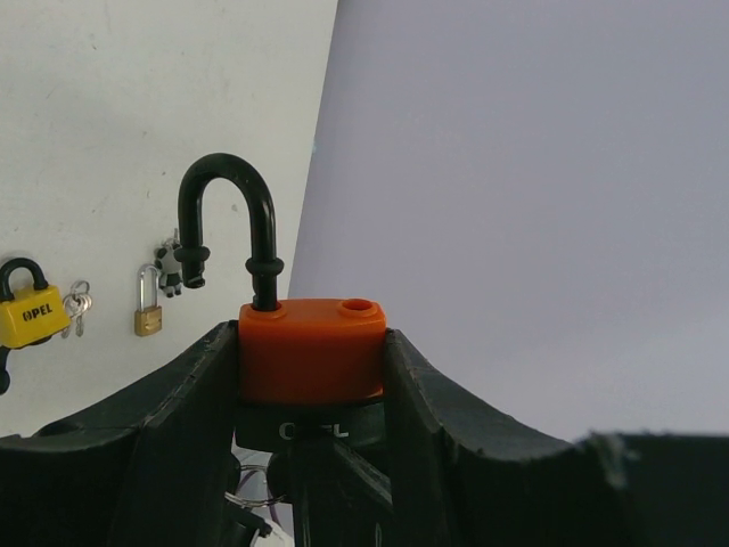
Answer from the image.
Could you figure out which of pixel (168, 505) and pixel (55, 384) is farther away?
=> Pixel (55, 384).
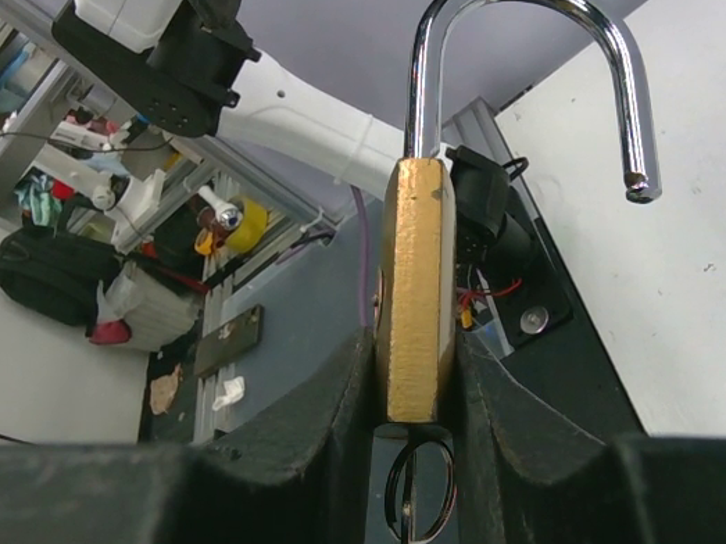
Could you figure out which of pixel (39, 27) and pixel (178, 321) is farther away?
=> Pixel (178, 321).
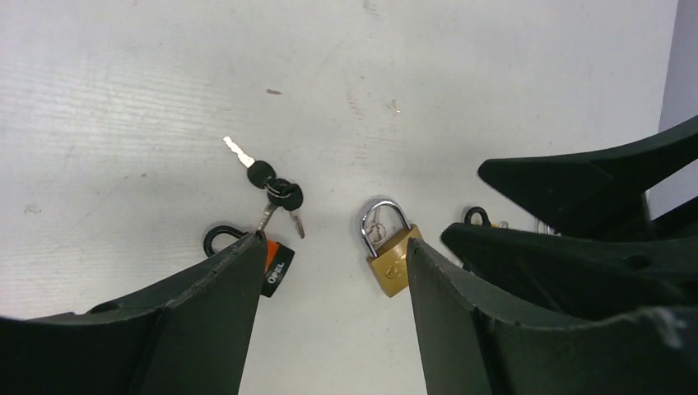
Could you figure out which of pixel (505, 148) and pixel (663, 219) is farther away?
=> Pixel (505, 148).
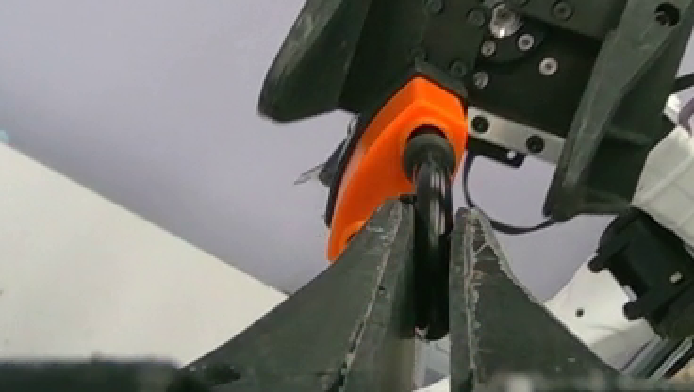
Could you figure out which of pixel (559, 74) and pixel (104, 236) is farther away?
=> Pixel (104, 236).
